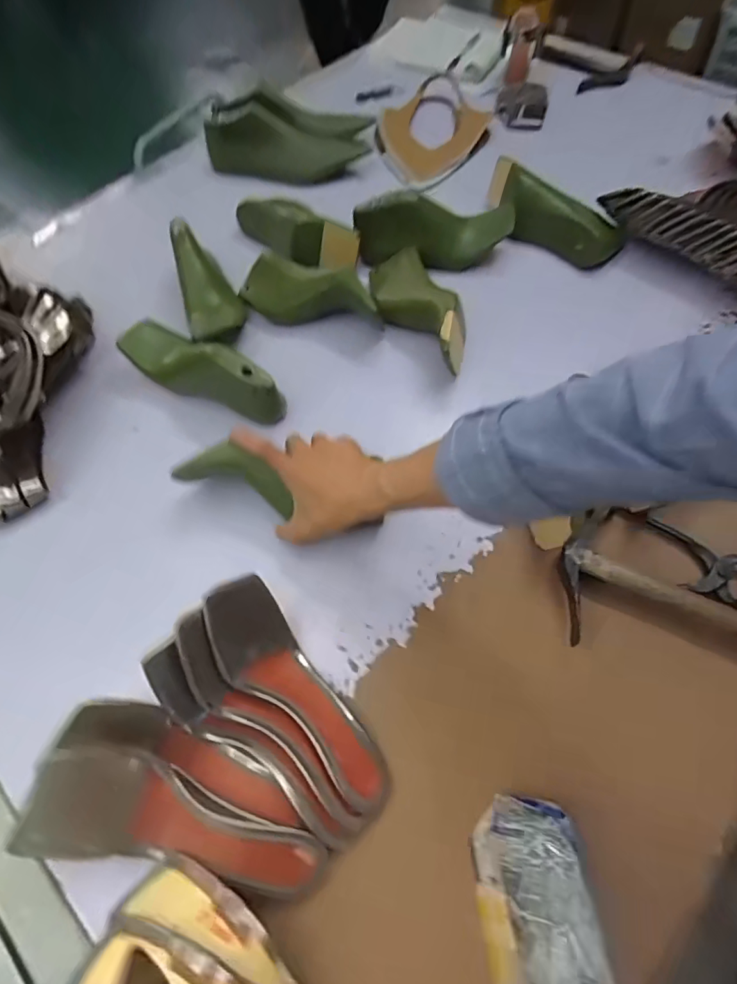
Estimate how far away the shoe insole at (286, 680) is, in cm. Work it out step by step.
Endpoints: (214, 590), (368, 813)
Real size ~ 23.2 cm
Size in pixels = sqrt((368 - 214)**2 + (813 - 590)**2) = 271 px
Focal length ~ 500 px
Distance = focal length * real size / size in pixels = 500 * 23.2 / 271 = 42.8 cm
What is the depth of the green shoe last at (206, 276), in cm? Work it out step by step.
Endpoints: (182, 218), (207, 341)
Real size ~ 16.7 cm
Size in pixels = sqrt((207 - 182)**2 + (341 - 218)**2) = 126 px
Distance = focal length * real size / size in pixels = 500 * 16.7 / 126 = 66.3 cm
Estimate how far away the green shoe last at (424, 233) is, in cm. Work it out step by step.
Endpoints: (352, 220), (511, 232)
Real size ~ 22.1 cm
Size in pixels = sqrt((511 - 352)**2 + (232 - 220)**2) = 159 px
Distance = focal length * real size / size in pixels = 500 * 22.1 / 159 = 69.5 cm
